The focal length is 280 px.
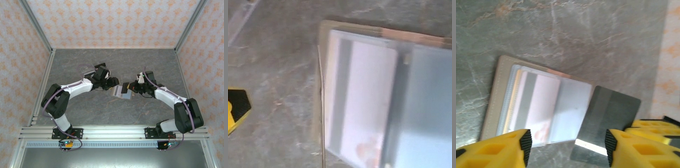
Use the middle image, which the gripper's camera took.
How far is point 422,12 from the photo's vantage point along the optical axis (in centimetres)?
16.0

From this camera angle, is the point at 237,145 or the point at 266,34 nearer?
the point at 266,34

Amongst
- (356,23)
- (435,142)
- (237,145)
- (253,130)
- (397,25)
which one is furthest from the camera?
(237,145)

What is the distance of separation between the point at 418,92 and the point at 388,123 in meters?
0.030

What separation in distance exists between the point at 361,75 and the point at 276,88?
13.0 cm

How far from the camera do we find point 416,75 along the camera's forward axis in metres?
0.160

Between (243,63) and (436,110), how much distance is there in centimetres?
26.3

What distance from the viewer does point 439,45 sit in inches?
5.95

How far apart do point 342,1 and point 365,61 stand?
53 millimetres

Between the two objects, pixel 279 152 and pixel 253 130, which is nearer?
pixel 279 152

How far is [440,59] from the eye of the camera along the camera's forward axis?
14.9 centimetres

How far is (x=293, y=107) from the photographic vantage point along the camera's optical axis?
26.9 centimetres

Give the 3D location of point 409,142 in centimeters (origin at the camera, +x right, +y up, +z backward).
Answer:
(4.1, -3.5, -16.5)

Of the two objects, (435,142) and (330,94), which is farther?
(330,94)

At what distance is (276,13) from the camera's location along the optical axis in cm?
27.7

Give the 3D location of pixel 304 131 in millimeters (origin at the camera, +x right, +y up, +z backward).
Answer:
(-34, -45, -259)

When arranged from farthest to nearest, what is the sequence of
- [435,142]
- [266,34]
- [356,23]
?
[266,34]
[356,23]
[435,142]

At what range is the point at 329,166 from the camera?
237 millimetres

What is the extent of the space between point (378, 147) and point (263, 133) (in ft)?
0.595

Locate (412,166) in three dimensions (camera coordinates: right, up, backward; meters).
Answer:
(0.043, -0.049, -0.166)

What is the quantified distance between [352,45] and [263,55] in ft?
0.473

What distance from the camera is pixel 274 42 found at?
28.5 centimetres

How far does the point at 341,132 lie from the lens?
21.3 centimetres
